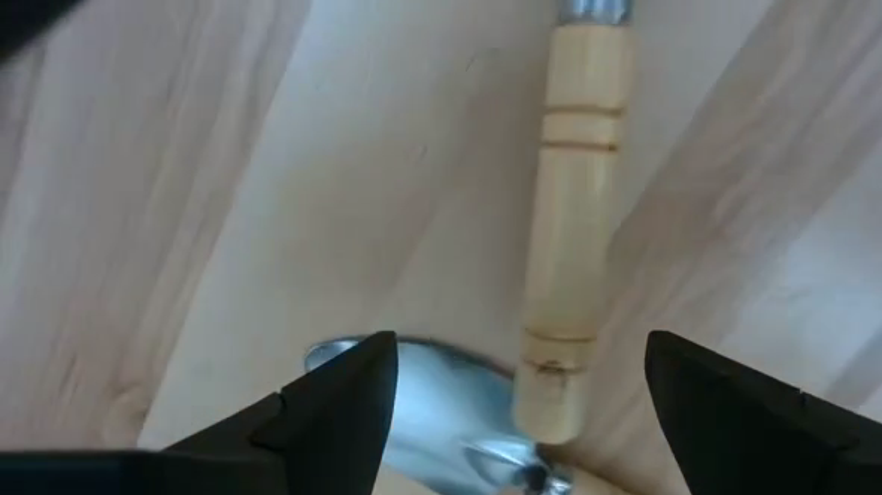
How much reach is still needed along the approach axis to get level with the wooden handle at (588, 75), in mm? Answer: Something like 30 mm.
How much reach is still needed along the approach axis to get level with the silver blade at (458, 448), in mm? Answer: Something like 32 mm.
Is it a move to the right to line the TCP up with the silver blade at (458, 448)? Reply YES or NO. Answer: NO.
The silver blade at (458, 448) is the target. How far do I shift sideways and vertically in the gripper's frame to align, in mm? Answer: In the gripper's frame, pointing the fingers straight at the silver blade at (458, 448) calls for a shift of 18 mm to the left and 52 mm down.
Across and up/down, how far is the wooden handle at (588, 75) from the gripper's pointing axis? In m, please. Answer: Go 0.016 m to the right and 0.061 m up.
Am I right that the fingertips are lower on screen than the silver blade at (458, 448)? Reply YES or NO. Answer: NO.
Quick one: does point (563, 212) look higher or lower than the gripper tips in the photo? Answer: In the photo, point (563, 212) appears higher than the gripper tips.
